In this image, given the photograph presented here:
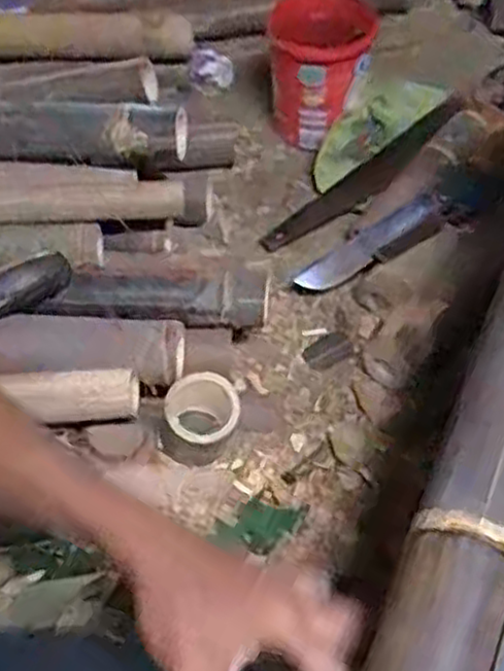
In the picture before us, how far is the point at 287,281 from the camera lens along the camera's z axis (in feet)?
3.164

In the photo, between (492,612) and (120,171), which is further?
(120,171)

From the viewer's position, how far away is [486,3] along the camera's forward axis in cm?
125.7

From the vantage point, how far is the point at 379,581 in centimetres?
71.0

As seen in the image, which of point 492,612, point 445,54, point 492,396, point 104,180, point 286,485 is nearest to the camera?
point 492,612

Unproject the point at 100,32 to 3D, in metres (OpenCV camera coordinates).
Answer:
(-0.209, -0.415, 1.114)

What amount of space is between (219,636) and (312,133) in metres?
0.830

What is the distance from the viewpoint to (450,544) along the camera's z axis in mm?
413

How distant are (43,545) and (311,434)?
30.9cm

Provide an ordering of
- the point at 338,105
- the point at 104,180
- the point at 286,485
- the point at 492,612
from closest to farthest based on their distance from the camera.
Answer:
the point at 492,612, the point at 286,485, the point at 104,180, the point at 338,105

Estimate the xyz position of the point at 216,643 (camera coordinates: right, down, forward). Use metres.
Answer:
(-0.018, 0.154, 0.367)

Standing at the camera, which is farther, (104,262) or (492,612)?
(104,262)

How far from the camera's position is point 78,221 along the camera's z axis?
897 millimetres

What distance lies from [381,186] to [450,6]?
0.371 metres

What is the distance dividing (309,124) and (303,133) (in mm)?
17

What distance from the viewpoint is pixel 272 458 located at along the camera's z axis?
0.831m

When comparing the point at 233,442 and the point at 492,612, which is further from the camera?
the point at 233,442

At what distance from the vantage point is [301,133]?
108.3 cm

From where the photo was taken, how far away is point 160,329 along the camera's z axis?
0.799m

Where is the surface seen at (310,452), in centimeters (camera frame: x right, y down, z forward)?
(6.5, 13.0, 83.4)

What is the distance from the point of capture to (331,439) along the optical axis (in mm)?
839

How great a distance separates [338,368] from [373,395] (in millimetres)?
56

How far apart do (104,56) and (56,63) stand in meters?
0.067
